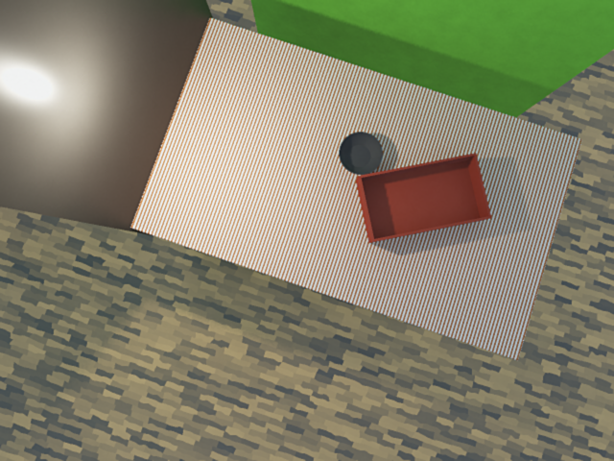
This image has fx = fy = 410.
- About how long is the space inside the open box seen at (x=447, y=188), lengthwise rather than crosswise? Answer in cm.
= 29.6
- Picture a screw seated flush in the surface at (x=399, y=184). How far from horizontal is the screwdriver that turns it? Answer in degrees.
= 90
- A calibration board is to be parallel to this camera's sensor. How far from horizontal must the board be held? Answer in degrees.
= 5
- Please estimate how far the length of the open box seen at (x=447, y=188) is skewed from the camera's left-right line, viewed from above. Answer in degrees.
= 11
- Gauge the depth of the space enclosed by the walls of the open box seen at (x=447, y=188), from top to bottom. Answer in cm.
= 5.2
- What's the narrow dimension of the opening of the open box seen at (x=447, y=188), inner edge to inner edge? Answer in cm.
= 16.0
